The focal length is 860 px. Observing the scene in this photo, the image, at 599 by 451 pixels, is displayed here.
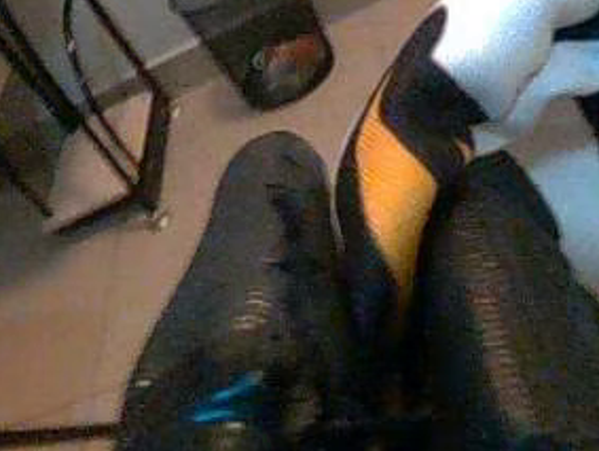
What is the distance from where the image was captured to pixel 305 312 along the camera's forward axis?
66mm

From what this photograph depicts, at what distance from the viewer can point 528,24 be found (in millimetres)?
76

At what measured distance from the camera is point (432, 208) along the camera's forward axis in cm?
7.5

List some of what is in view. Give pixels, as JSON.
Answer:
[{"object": "metal-frame shelf", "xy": [53, 62]}, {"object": "mesh wastebasket", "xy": [250, 17]}]

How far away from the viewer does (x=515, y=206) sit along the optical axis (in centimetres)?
7.4

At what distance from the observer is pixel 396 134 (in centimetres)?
7.5

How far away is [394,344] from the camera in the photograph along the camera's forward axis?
2.86 inches

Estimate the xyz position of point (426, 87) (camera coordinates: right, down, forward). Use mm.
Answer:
(11, -12, 75)

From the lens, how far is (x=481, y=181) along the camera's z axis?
0.248 feet

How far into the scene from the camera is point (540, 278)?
0.224 feet
